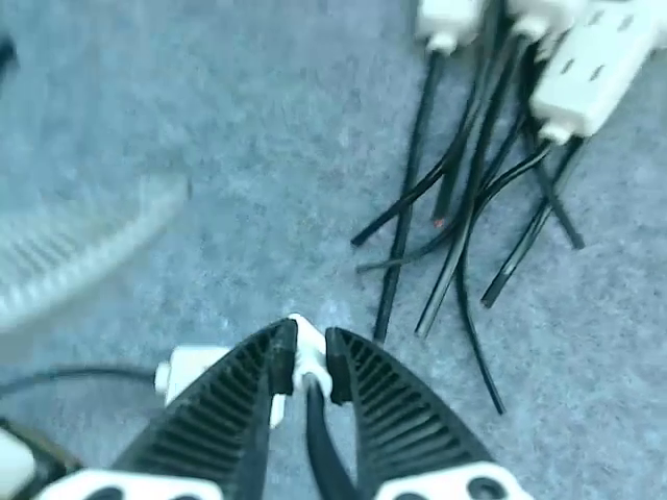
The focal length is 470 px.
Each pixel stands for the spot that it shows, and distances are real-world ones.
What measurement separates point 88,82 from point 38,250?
0.15m

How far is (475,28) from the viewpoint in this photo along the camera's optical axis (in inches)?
8.00

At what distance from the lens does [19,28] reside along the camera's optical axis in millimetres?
236

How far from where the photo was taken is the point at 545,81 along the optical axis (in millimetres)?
193

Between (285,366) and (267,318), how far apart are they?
10.5 cm

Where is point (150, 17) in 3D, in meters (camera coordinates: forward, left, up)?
(0.231, 0.095, 0.114)

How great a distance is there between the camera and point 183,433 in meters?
0.09

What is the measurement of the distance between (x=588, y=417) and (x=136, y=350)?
204mm

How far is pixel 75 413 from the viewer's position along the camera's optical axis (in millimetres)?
221

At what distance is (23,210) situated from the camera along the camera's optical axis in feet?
0.76

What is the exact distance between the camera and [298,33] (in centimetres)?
22.4

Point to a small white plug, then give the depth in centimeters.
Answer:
[304,359], 12.2 centimeters

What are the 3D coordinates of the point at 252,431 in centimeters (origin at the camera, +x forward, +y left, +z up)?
(9.0, 1.8, -3.5)

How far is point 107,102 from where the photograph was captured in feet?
0.75

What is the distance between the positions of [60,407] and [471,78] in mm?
245

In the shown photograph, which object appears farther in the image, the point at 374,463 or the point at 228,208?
the point at 228,208

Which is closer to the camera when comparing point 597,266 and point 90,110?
point 597,266

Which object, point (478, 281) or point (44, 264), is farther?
point (478, 281)
